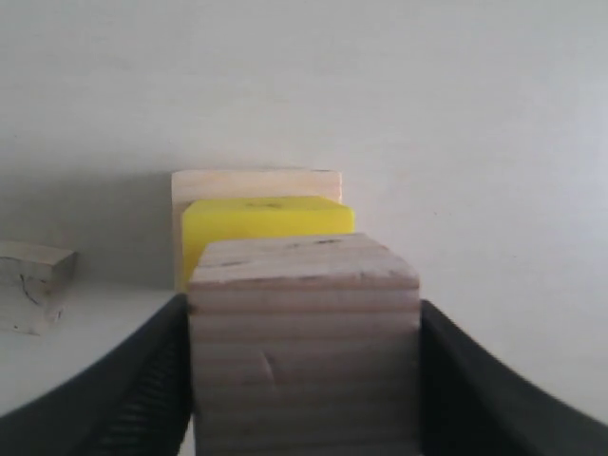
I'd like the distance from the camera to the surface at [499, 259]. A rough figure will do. 33 cm
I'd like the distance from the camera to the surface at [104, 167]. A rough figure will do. 28 cm
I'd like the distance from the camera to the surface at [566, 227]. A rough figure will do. 33 cm
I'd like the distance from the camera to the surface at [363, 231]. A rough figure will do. 31 cm
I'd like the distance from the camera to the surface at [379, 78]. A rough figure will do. 30 cm
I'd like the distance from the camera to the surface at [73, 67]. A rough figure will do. 28 cm
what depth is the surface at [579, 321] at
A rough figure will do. 34 cm
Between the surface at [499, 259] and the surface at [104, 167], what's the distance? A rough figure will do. 27 cm
